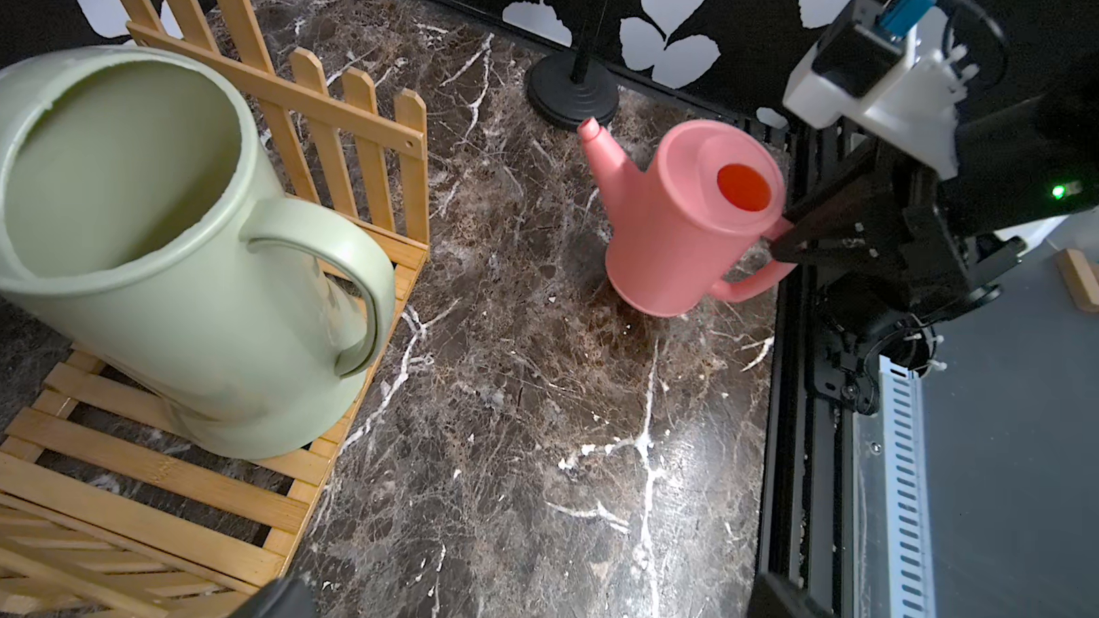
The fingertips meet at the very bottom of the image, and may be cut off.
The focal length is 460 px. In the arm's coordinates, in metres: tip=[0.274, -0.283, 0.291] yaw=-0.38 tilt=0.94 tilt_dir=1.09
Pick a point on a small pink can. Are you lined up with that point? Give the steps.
Small pink can: pixel (685, 220)
Where the gripper would land if it went straight down: (477, 585)
Gap right in the picture ~ 0.118 m
Gap up in the picture ~ 0.200 m
Picture right, in the arm's axes = (cos(yaw), sin(yaw)) = (cos(-0.38), sin(-0.38)) = (0.929, -0.371)
Picture up, in the arm's axes = (-sin(yaw), cos(yaw)) = (0.371, 0.929)
Move = gap right * picture right + gap up * picture up = 0.118 * (0.929, -0.371) + 0.200 * (0.371, 0.929) = (0.184, 0.142) m
Goal = tip + move = (0.274, -0.283) + (0.184, 0.142) = (0.458, -0.141) m
Length of the move = sqrt(0.184**2 + 0.142**2) = 0.232 m
Lined up (within 0.02 m)? 0.232 >= 0.02, so no
